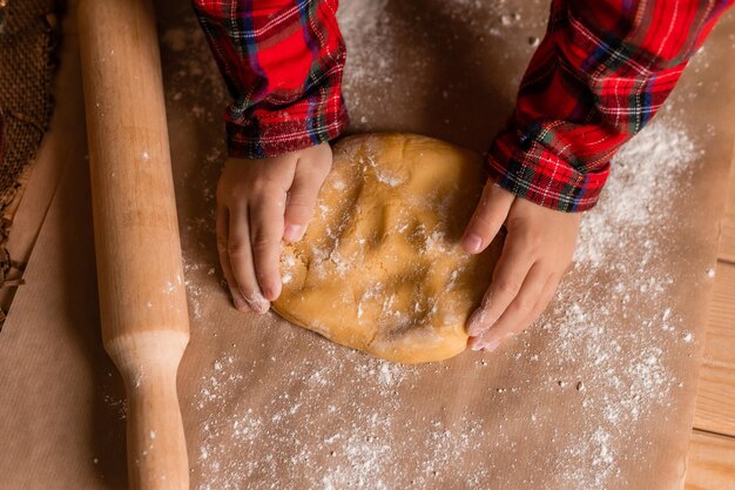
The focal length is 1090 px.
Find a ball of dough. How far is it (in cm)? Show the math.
Location: (390, 249)
Edge pixels: (364, 350), (423, 136)
Span in the image = √((423 − 364)² + (350 − 136)²) = 222 px
True span ≈ 15.5 cm
Distance = focal length × true span ÷ span in the image = 1090 × 15.5 ÷ 222 = 76.1 cm
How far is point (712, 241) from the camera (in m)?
0.806
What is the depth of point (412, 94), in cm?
84.9
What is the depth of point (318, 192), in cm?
77.4
